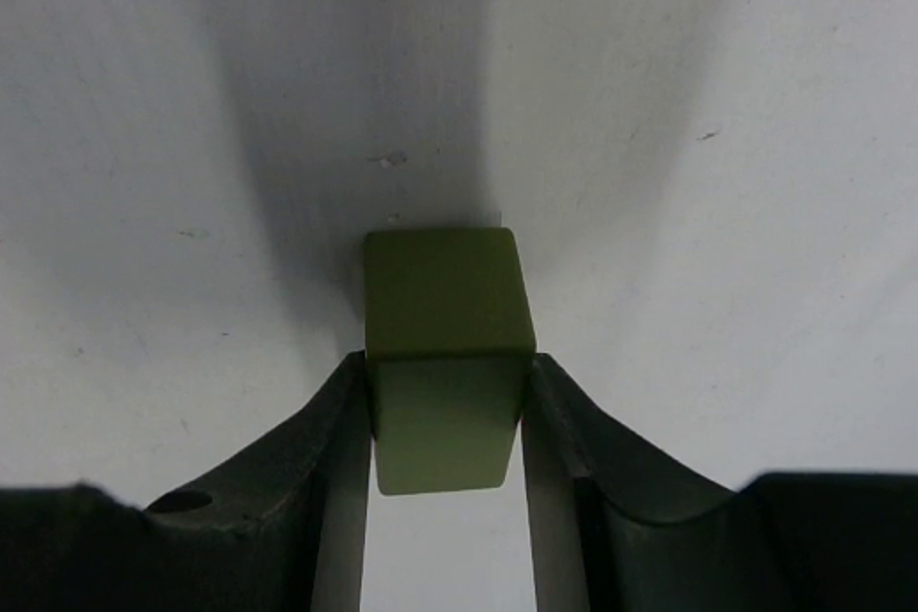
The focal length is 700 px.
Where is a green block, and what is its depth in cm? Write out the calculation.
Position in the image: (451, 337)
Endpoints: (369, 364), (532, 355)
Apparent span = √((532 - 369)² + (364 - 355)²) = 163 px
Actual span ≈ 2.8 cm
Distance = focal length × actual span / apparent span = 700 × 2.8 / 163 = 12.0 cm
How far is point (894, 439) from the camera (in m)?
0.30
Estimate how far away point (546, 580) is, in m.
0.11
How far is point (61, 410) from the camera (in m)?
0.15
